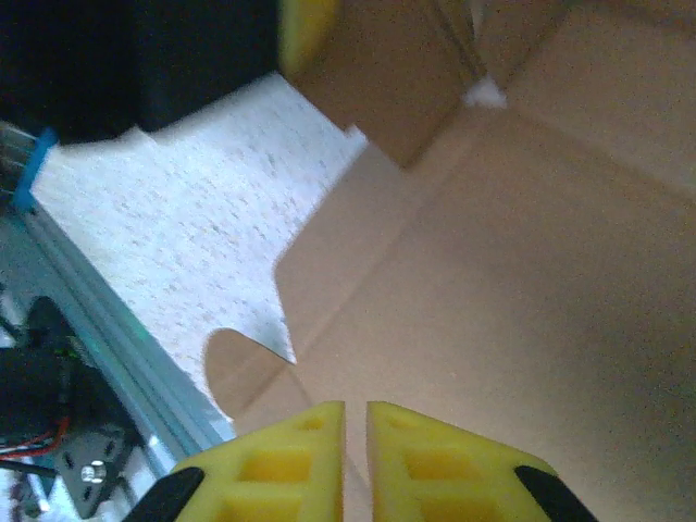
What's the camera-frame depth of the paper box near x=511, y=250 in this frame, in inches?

6.7

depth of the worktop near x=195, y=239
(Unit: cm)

28.6

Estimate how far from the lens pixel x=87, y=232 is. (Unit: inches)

14.7

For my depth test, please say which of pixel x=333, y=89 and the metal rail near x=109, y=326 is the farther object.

metal rail near x=109, y=326

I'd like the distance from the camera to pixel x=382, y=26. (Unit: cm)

14.3

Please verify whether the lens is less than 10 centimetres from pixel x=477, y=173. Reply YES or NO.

NO.

